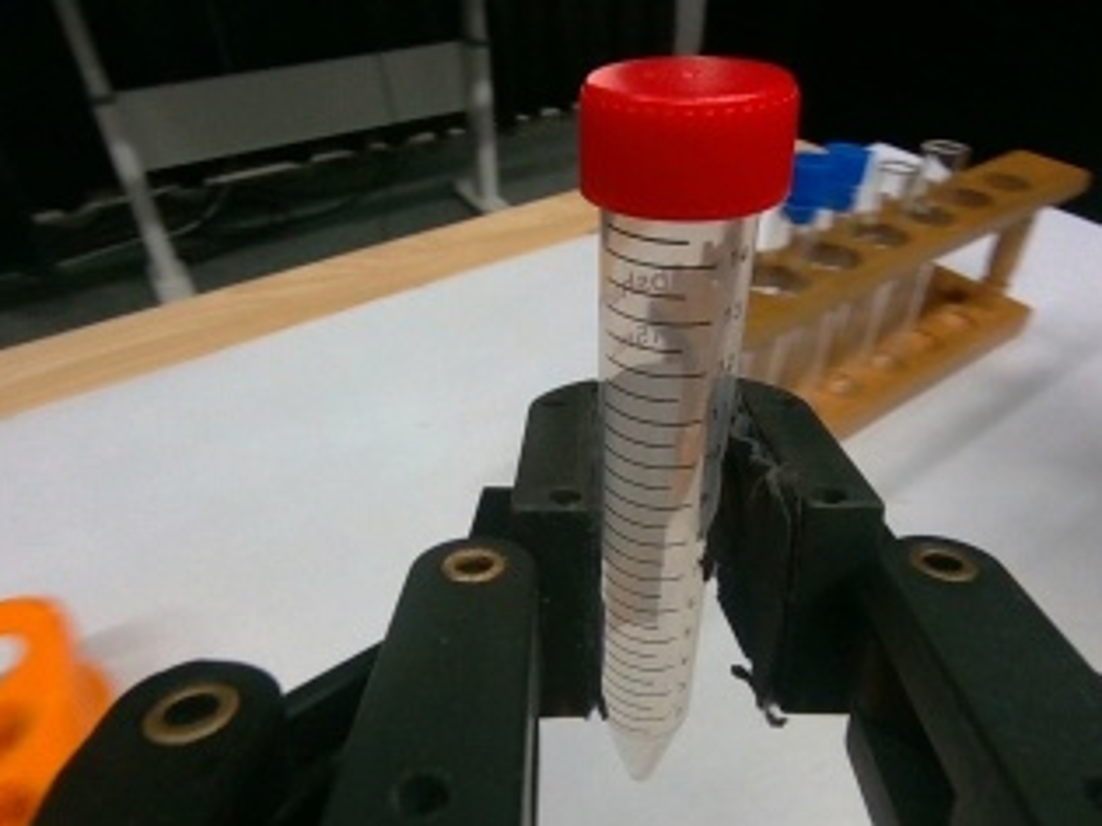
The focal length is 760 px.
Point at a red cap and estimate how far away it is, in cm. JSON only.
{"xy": [687, 113], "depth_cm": 5.9}
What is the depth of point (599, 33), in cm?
235.1
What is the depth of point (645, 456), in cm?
8.1
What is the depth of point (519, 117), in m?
2.353
